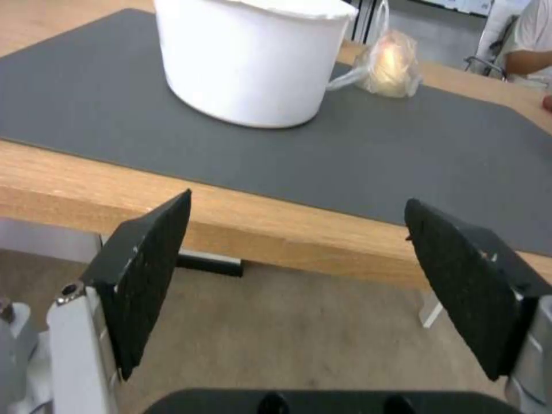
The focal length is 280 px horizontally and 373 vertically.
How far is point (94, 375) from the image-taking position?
61 millimetres

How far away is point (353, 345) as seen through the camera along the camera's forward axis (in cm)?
105.3

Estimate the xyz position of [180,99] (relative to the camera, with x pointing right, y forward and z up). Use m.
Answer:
(-0.101, 0.301, 0.089)

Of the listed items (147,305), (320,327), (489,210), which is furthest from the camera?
(320,327)

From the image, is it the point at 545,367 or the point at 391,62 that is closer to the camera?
the point at 545,367

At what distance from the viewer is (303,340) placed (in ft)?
3.38

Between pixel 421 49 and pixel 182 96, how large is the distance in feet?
10.65

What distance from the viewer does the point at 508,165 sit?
0.37 m

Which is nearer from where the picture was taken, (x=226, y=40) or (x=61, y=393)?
(x=61, y=393)

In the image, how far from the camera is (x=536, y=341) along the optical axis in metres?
0.07

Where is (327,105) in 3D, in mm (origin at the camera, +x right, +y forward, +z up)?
(72, 377, 106)

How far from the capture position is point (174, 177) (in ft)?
0.72

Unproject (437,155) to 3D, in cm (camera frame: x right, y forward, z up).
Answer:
(20.4, 34.5, 5.1)

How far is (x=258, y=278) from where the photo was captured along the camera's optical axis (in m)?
1.18

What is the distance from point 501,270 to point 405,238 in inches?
6.03

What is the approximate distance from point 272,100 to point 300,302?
37.01 inches

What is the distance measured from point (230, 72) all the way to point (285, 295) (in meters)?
0.96

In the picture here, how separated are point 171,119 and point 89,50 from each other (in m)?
0.17

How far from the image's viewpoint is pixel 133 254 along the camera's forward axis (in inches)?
3.32

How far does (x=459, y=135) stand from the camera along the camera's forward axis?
406mm

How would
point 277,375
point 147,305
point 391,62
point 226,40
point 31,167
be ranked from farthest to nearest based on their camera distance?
1. point 277,375
2. point 391,62
3. point 226,40
4. point 31,167
5. point 147,305

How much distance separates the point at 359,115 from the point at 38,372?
14.90 inches
